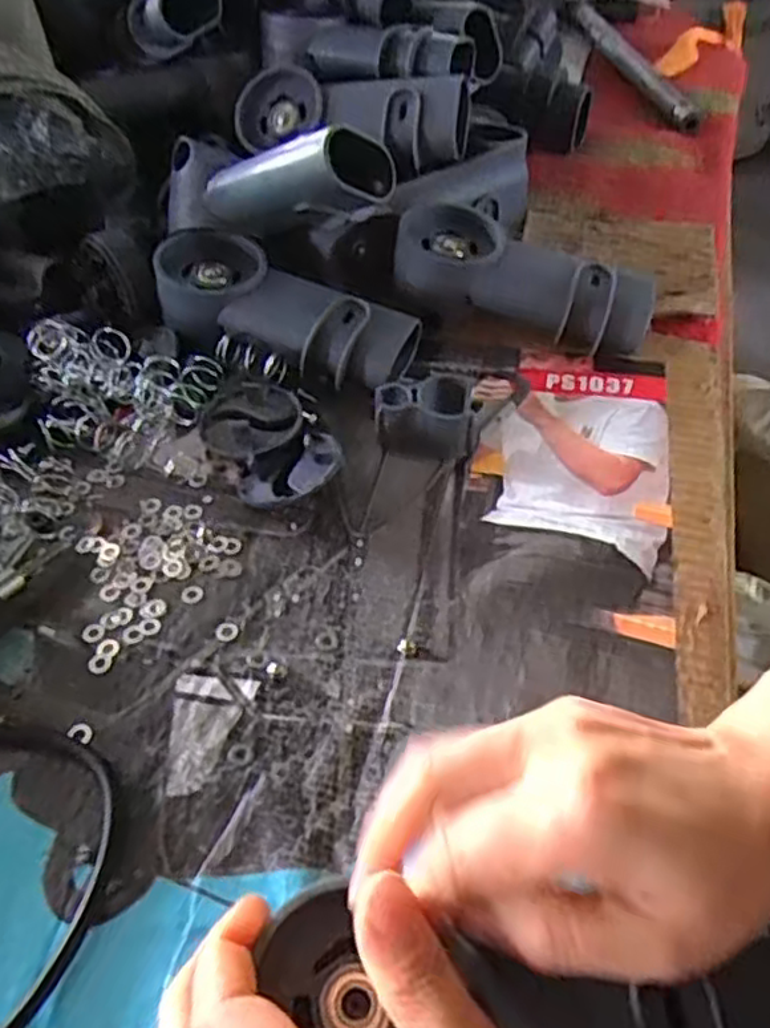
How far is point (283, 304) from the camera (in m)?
0.463
